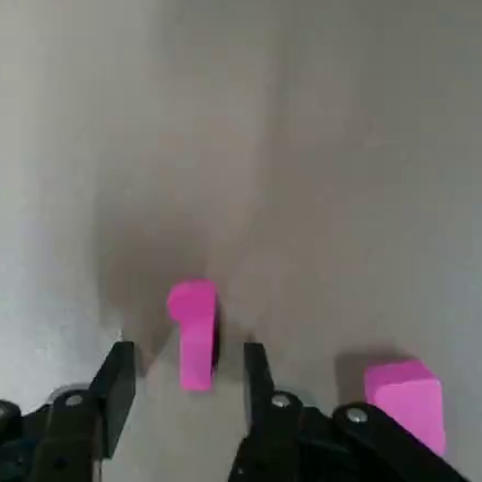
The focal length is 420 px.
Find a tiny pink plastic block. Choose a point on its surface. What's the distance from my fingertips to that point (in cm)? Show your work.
Where the fingertips would meet: pixel (190, 363), depth: about 15.6 cm
Tiny pink plastic block: pixel (192, 297), depth: about 14.6 cm
Ahead = object depth - fingertip depth = 14.6 - 15.6 = -1.0 cm
Right of the fingertips: about 0.1 cm
Down from the fingertips: about -2.6 cm
Distance = sqrt(ahead^2 + right^2 + down^2) = sqrt((-1.0)^2 + 0.1^2 + (-2.6)^2) = 2.8 cm
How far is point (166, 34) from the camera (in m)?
0.138
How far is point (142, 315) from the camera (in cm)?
15.9
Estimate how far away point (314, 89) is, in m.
0.140
